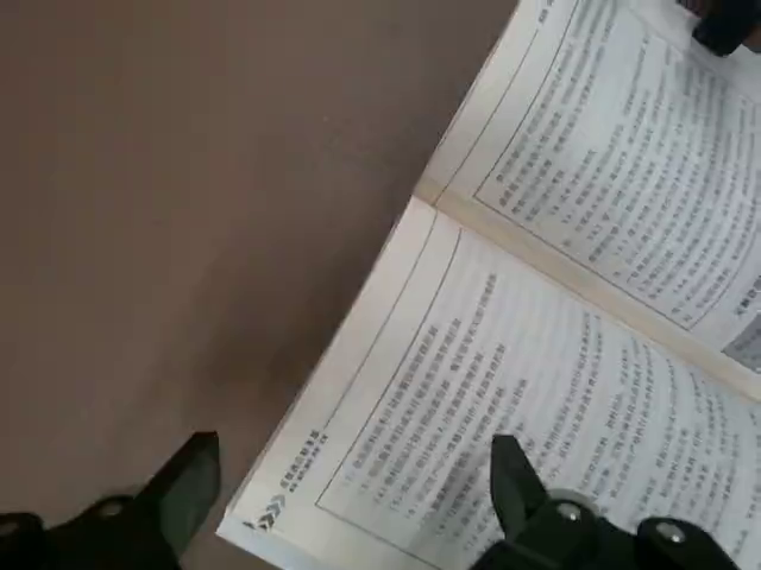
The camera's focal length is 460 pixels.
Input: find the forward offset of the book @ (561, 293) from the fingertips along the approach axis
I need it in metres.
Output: 0.046
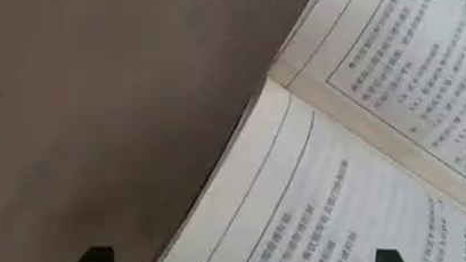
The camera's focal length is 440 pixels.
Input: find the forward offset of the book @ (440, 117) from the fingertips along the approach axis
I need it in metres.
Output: 0.050
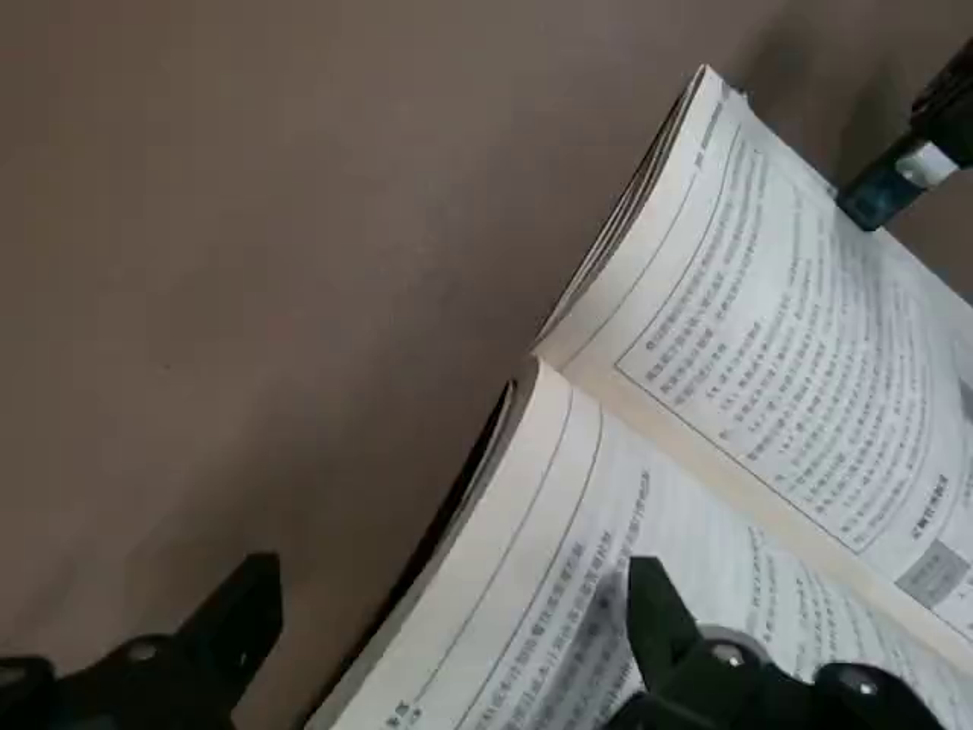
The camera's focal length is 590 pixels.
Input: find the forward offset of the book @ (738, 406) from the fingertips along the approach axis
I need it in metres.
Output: 0.047
